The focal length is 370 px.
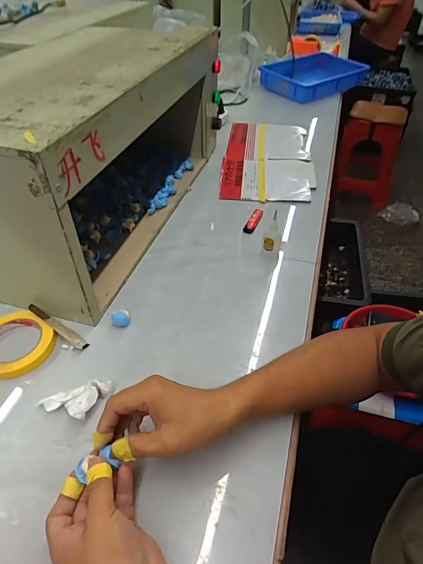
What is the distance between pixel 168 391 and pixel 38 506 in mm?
191

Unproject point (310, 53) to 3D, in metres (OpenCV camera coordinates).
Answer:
(0.381, -0.882, 1.429)

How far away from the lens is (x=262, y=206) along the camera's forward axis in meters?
0.802

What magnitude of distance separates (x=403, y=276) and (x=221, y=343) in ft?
4.554

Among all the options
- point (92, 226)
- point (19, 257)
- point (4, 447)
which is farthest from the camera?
point (92, 226)

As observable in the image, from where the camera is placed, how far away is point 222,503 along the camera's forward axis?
39.9 cm

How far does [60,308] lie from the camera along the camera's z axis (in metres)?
0.572

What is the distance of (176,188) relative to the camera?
83.2cm

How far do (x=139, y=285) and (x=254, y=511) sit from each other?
0.372 m

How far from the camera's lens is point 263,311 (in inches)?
23.41

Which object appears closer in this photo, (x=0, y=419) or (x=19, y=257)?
(x=0, y=419)

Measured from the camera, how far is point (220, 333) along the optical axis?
0.570 meters

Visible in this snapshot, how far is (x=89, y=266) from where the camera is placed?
0.633 m

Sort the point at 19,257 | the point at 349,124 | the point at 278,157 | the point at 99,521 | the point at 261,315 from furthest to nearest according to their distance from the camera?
the point at 349,124
the point at 278,157
the point at 261,315
the point at 19,257
the point at 99,521

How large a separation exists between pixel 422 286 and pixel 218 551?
5.111 feet

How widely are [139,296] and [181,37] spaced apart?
51.6 cm

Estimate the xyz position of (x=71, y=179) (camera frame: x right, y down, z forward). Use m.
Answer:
(-0.167, -0.123, 0.444)

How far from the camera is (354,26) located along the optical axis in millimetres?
2114

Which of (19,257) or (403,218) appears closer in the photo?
(19,257)

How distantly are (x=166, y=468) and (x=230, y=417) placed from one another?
10.1cm

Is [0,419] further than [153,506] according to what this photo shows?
Yes

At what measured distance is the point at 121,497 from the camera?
1.221 ft

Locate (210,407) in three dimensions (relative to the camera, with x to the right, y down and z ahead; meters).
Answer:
(-0.001, 0.132, 0.390)
